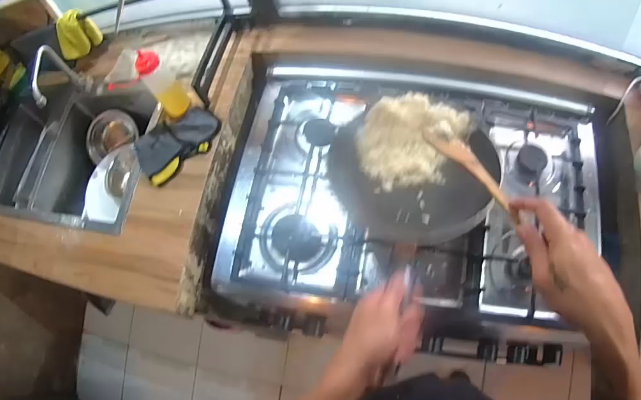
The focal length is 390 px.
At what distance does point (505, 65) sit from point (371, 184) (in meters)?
0.47

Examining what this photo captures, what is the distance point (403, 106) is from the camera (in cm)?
66.3

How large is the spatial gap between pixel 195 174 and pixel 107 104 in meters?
0.50

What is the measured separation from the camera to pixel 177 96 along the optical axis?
825 mm

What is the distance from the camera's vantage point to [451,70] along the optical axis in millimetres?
844

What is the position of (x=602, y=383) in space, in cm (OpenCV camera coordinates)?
(27.8, 17.7, 28.3)

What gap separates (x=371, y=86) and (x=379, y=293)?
585 millimetres

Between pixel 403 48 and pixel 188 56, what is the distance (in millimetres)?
547

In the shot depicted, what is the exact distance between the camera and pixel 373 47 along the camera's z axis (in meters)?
0.88

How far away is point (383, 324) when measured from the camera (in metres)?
0.41

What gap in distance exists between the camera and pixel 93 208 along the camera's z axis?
98.9cm

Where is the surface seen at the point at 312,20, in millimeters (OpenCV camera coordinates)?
(-28, -438, 888)

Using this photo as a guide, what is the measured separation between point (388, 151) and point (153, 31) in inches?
30.17

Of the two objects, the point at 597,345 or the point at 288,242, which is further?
the point at 288,242

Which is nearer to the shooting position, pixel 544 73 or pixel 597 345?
pixel 597 345

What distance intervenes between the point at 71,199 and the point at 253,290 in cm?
63.8

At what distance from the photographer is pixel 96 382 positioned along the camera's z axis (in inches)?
62.46

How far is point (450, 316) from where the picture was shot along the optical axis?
2.269 ft

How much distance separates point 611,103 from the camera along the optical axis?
73.0 centimetres

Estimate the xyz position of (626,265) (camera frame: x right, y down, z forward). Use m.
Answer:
(0.630, 0.120, 0.622)
